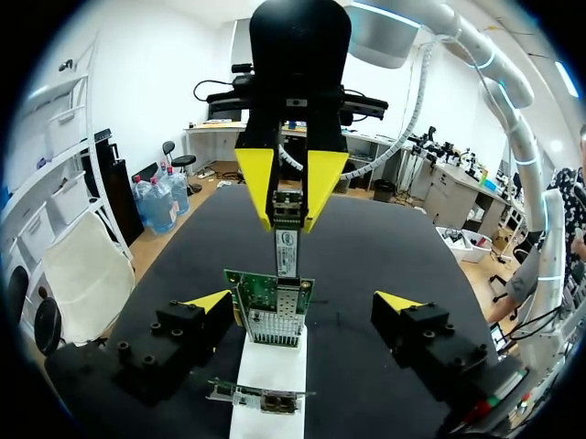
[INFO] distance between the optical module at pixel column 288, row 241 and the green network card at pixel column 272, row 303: 64 millimetres
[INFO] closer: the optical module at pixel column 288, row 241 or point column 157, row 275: the optical module at pixel column 288, row 241
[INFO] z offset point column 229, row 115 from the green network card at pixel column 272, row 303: 2358 millimetres
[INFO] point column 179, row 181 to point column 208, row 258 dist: 1610 millimetres
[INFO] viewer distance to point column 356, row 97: 137 millimetres
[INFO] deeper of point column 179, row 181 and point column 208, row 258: point column 179, row 181
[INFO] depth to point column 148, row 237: 1348 millimetres
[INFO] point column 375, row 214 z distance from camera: 521 millimetres
